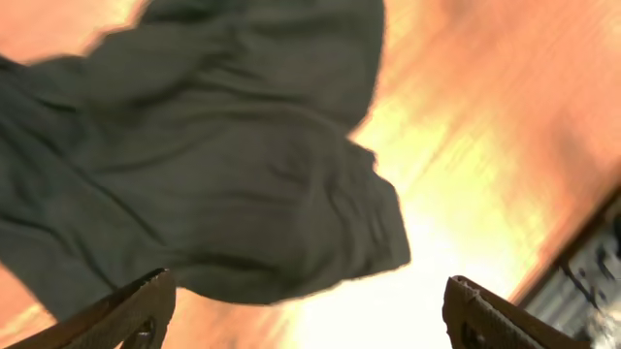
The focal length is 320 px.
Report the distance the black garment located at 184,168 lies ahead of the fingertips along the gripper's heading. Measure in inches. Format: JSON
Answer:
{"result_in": 9}
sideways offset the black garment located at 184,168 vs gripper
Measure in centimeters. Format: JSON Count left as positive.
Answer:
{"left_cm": 13}
